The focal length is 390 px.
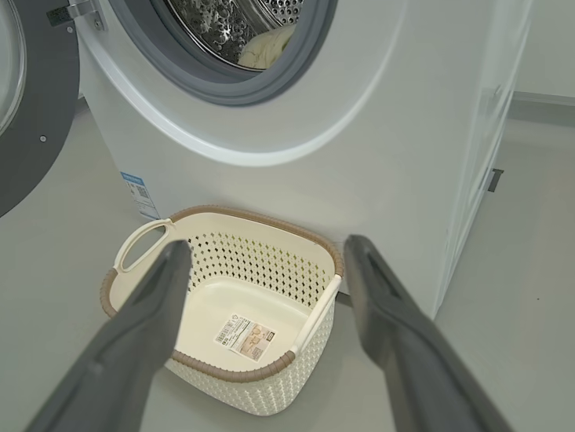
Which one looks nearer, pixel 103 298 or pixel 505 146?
pixel 103 298

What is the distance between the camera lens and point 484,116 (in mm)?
353

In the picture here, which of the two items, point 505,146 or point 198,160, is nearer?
point 198,160

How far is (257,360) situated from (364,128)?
33.8 cm

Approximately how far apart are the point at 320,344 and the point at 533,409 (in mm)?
253

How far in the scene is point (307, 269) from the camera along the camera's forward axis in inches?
21.53

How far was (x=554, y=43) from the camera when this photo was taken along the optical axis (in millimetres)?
791

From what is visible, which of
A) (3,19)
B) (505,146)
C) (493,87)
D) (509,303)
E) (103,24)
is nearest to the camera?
(493,87)

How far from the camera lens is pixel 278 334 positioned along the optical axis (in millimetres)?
559

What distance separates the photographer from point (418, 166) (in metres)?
0.374

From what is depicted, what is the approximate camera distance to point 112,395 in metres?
0.063

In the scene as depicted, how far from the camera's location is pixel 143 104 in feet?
1.817

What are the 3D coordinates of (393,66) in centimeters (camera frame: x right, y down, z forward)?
(8.8, -12.5, 32.4)

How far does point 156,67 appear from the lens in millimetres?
501

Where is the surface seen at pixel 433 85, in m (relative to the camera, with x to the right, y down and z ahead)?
(0.118, -0.106, 0.317)

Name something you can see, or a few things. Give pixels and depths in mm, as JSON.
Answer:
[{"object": "washing machine", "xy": [394, 114], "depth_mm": 352}]

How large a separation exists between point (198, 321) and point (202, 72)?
36.1 centimetres

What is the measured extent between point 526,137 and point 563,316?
0.495 meters
